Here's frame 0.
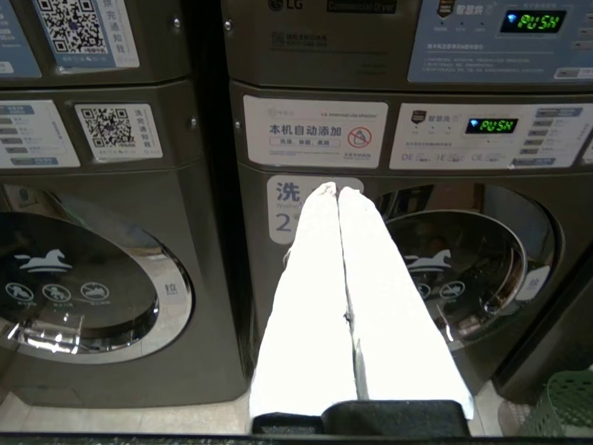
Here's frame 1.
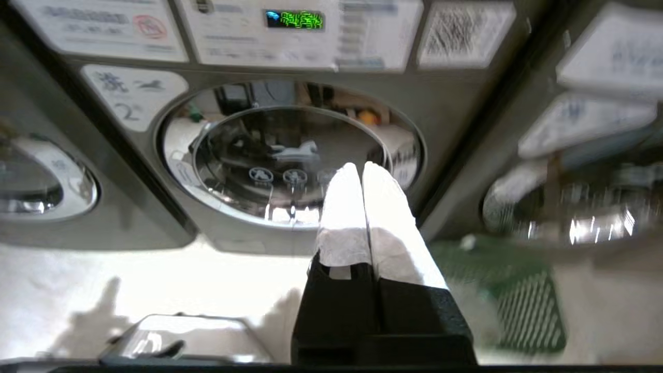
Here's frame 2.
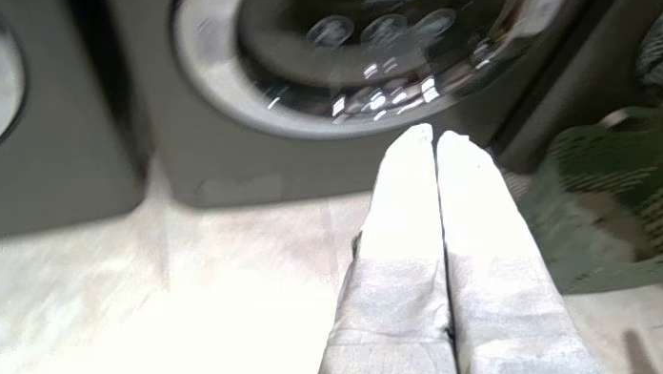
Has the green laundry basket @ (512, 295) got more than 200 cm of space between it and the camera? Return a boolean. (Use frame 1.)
false
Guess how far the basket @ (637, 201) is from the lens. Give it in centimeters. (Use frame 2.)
140.2 cm
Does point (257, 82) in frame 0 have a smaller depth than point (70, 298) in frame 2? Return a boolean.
true
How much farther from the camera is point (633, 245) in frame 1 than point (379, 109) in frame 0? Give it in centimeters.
59.8 cm
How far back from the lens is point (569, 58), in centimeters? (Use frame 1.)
46.6 cm
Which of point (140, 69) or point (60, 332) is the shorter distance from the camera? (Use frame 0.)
point (140, 69)
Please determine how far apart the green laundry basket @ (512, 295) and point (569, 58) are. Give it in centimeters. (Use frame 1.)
87.1 cm
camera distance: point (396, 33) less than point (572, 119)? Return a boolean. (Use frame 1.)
true
